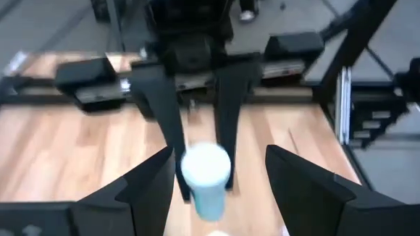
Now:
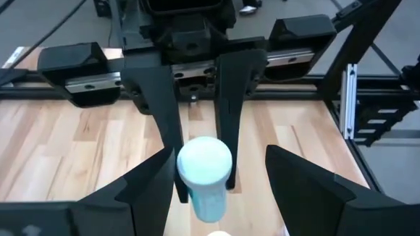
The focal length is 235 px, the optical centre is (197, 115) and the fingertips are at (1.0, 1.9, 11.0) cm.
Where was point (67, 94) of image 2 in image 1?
[79, 104]
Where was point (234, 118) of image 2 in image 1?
[233, 124]
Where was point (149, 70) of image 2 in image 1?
[155, 82]
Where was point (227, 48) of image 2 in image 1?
[225, 60]
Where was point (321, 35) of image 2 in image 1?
[311, 51]
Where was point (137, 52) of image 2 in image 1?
[143, 66]
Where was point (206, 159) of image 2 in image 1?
[206, 162]
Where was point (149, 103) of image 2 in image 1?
[154, 112]
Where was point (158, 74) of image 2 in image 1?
[162, 86]
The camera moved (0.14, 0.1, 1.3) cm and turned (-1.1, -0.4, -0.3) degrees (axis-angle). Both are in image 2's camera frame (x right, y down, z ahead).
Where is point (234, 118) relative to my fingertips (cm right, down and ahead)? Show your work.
In image 1: (233, 124)
Lens distortion: small
With the camera's turn undone = (233, 124) rotated by (1.1, 0.4, 0.3) degrees = (235, 120)
Disparity in y = 120 - 118 = 2 px, too small to triangulate
Depth ≈ 13.6 cm
Right of the camera = (x - centre x) · depth / focal length = (234 - 197) · 13.6 / 235 = 2.1 cm
Down from the camera = (y - centre y) · depth / focal length = (118 - 115) · 13.6 / 235 = 0.2 cm
From the fingertips = (right, down, depth) - fingertips = (2.1, 0.2, 13.6) - (1.0, 1.9, 11.0) = (1.1, -1.7, 2.6) cm
Between the fingers? no
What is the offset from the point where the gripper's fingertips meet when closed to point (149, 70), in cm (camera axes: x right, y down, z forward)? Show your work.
In image 1: (155, 82)
Lens distortion: small
With the camera's turn undone = (155, 82) rotated by (1.1, 0.4, 0.3) degrees = (157, 77)
Disparity in x = 157 - 149 = 8 px, too small to triangulate
Depth ≈ 13.3 cm
Right of the camera = (x - centre x) · depth / focal length = (149 - 197) · 13.3 / 235 = -2.7 cm
Down from the camera = (y - centre y) · depth / focal length = (70 - 115) · 13.3 / 235 = -2.5 cm
From the fingertips = (right, down, depth) - fingertips = (-2.7, -2.5, 13.3) - (1.0, 1.9, 11.0) = (-3.7, -4.4, 2.3) cm
Between the fingers? no
